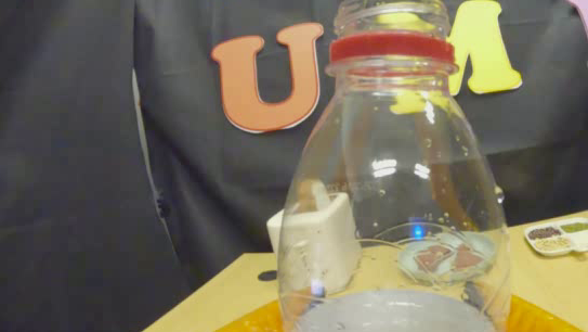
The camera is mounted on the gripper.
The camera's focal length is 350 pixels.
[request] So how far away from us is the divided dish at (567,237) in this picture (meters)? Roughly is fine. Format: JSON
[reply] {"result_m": 0.52}
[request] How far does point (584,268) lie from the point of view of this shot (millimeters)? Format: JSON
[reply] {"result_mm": 409}
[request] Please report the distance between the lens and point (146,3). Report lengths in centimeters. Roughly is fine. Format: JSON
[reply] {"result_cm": 98}
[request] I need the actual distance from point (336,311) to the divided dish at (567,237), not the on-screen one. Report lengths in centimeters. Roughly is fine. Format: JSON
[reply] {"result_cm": 68}
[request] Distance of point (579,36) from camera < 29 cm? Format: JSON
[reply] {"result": false}
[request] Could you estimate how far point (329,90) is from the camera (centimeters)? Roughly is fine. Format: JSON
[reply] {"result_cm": 87}
